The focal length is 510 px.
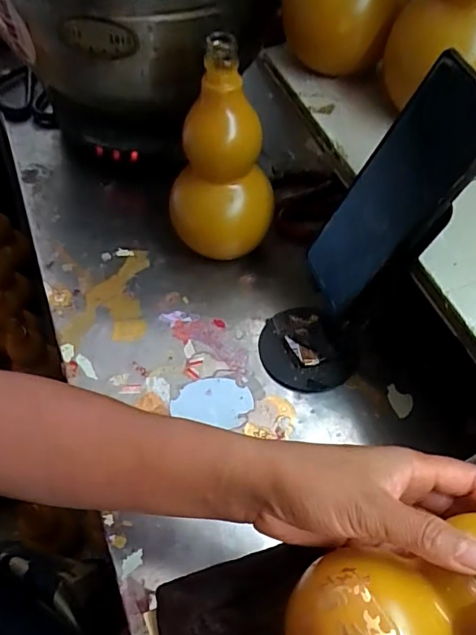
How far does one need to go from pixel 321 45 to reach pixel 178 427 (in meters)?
0.37

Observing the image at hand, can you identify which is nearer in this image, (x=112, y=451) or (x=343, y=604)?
(x=343, y=604)

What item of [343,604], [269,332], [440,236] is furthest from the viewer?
[269,332]

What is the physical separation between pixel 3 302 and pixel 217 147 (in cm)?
67.8

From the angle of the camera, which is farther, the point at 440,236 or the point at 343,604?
the point at 440,236

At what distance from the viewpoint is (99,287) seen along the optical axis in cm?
52.0

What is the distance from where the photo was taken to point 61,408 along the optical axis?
0.30m

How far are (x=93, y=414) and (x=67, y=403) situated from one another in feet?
0.06

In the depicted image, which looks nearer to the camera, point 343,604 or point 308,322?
point 343,604

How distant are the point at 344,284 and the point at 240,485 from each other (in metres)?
0.20

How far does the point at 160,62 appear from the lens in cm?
52.8

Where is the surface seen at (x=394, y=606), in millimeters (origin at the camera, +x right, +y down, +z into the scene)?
(78, 145, 222)

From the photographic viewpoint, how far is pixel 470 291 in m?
0.35

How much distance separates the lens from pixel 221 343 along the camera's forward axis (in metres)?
0.48

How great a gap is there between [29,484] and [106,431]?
64 millimetres

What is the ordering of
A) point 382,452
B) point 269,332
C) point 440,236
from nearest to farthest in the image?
point 382,452 → point 440,236 → point 269,332

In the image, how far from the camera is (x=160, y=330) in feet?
1.59

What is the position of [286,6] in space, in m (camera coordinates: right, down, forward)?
(0.042, -0.247, 0.517)

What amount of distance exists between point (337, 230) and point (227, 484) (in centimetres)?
23.8

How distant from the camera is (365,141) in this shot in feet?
1.48

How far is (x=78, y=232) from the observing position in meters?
0.56

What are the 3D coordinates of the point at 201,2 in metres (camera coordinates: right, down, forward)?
(-0.030, -0.243, 0.503)

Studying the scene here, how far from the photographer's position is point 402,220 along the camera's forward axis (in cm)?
37.0
